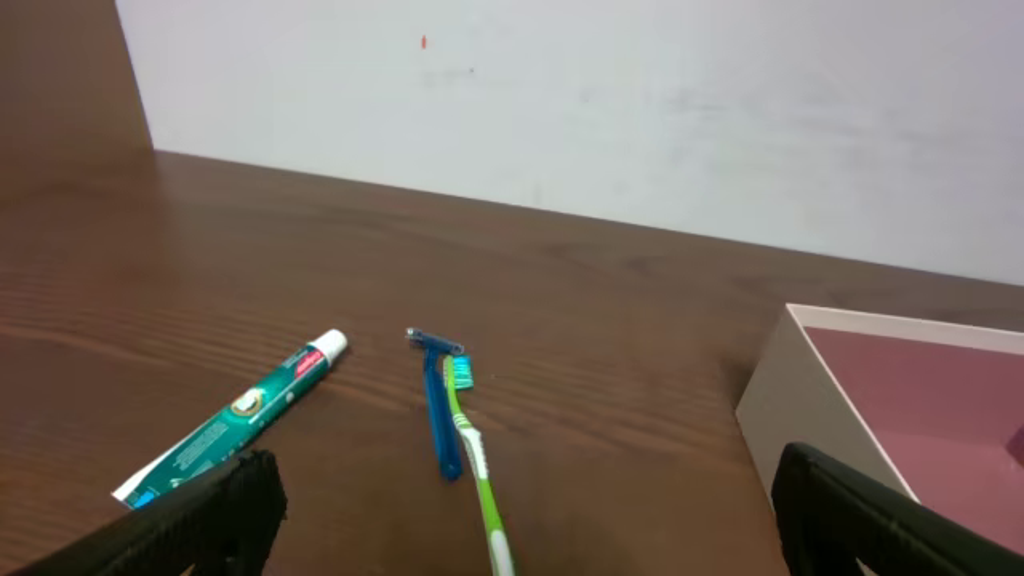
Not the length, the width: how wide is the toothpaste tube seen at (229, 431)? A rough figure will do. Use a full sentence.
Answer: For the toothpaste tube seen at (229, 431), the width is 1 inch.
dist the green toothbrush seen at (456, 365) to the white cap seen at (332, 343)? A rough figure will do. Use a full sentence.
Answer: As the crow flies, the green toothbrush seen at (456, 365) to the white cap seen at (332, 343) is 3 inches.
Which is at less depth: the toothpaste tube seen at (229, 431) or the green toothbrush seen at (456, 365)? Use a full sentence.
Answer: Weighing the toothpaste tube seen at (229, 431) against the green toothbrush seen at (456, 365) for camera distance, the nearer is the toothpaste tube.
